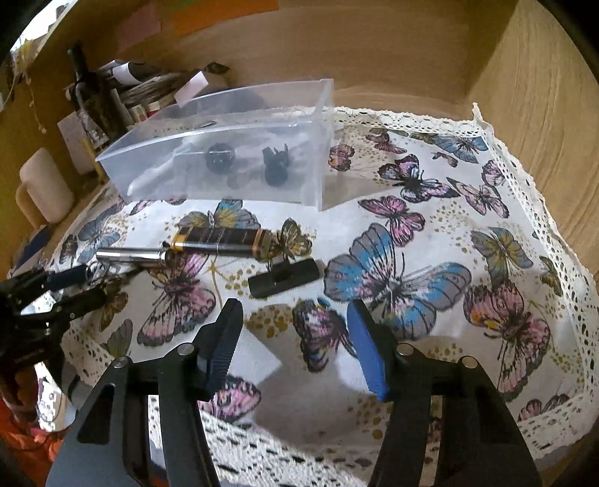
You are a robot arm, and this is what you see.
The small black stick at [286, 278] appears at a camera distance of 144 mm.
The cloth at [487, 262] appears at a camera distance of 117 mm.
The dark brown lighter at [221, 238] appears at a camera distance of 161 mm.
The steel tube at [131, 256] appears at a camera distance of 161 mm.
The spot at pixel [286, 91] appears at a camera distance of 246 mm.
